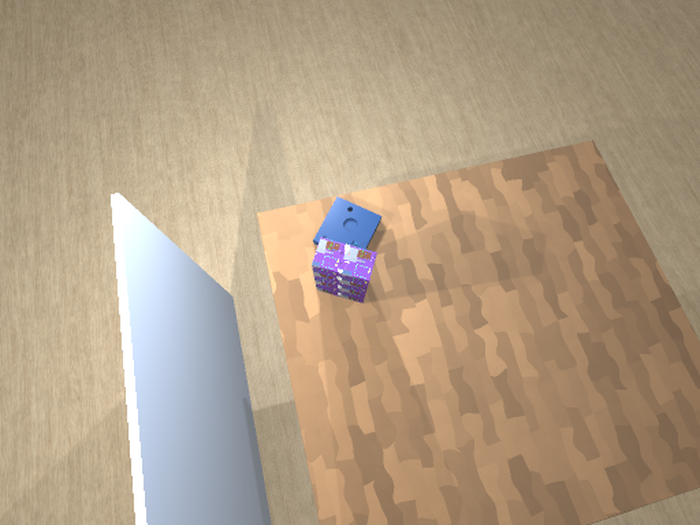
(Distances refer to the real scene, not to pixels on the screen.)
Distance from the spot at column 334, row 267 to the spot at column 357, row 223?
315 mm
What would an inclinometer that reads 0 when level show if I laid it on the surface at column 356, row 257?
0 deg
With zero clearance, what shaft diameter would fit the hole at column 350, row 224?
46 mm
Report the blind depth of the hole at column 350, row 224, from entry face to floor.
8 mm
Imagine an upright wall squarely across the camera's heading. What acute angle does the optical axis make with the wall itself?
19 deg
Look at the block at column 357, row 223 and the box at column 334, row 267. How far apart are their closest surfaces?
39 mm
